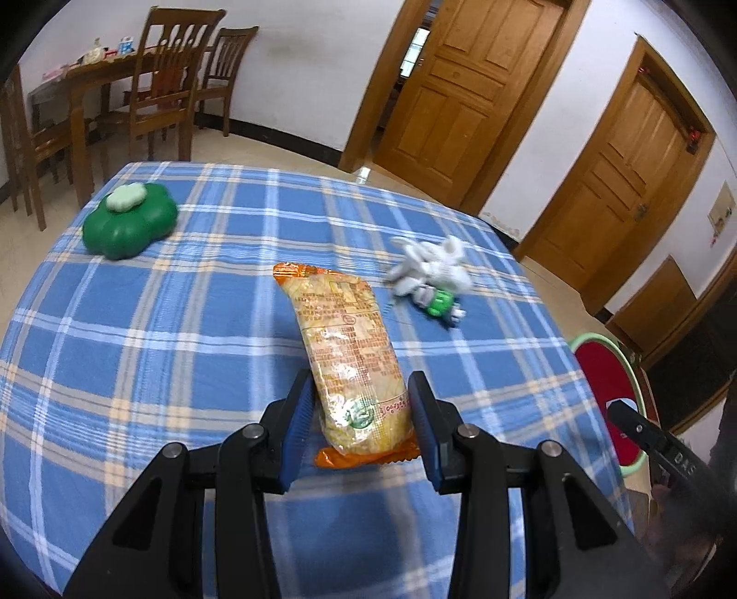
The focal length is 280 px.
Operator: Range to the point at (286, 149), in cm? A rough figure will do.
Robot: Approx. 177 cm.
Operator: I need the actual distance from the point at (217, 384) to the point at (210, 517), not the on-screen one. Use cm. A rough figure will do.
Robot: Approx. 7 cm.
Operator: the depth at the point at (251, 136), in cm? A rough figure will do.
Robot: Approx. 175 cm.
Operator: Roughly how far is the point at (352, 543) from the point at (286, 149) in the actual scene, in cm? A rough figure will do.
Robot: Approx. 215 cm.
Operator: depth from camera for the point at (217, 384)
Use cm. A rough figure will do.
Robot: Approx. 14 cm.
